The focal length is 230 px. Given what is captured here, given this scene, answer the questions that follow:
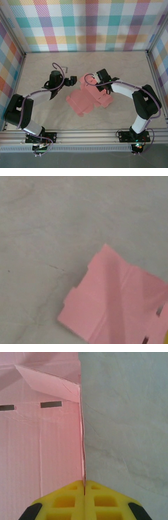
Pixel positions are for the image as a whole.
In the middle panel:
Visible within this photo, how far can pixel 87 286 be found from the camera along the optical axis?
0.24 m

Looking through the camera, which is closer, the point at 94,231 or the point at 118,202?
the point at 94,231

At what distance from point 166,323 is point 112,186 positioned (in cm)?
24.2

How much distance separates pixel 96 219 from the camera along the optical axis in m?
0.33

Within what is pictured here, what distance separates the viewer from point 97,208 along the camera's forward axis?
1.133ft

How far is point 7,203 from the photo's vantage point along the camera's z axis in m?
0.28

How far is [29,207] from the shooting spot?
0.29 m

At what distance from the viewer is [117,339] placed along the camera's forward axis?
228 millimetres

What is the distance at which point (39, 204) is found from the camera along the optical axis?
0.998ft

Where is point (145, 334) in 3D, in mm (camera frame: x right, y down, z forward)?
(59, 72, 235)

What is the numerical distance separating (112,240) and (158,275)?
0.07m

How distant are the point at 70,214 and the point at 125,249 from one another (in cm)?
8.8

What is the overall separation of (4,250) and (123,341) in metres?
0.15

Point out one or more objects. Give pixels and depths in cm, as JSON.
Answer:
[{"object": "paper box", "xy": [130, 308], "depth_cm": 24.2}]

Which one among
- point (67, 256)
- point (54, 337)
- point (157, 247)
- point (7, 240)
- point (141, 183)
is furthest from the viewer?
point (141, 183)

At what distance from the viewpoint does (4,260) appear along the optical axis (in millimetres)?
238

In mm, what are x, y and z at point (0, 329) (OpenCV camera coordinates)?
(-74, 63, 198)

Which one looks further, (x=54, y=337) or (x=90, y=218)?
(x=90, y=218)
